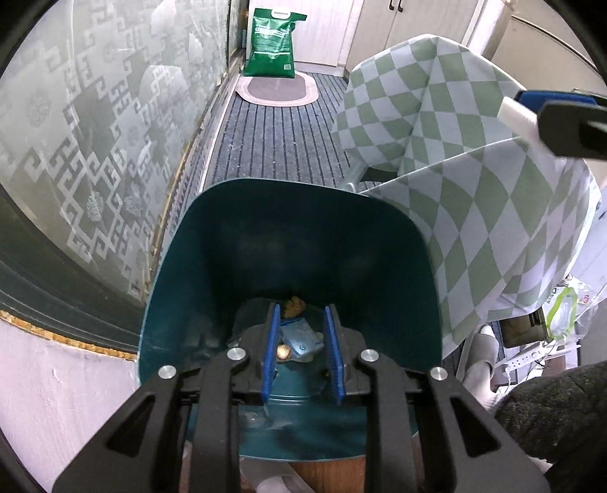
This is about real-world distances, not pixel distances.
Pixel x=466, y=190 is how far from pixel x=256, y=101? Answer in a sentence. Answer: The distance from pixel x=256, y=101 to pixel x=466, y=190 is 0.90 m.
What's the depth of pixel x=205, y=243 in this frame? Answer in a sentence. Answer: From the lens, pixel x=205, y=243 is about 0.22 m away.
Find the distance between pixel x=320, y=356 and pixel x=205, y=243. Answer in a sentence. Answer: The distance from pixel x=320, y=356 to pixel x=205, y=243 is 0.29 m.
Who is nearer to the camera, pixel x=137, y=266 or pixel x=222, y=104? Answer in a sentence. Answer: When pixel x=137, y=266 and pixel x=222, y=104 are compared by distance to the camera, the closer is pixel x=137, y=266.
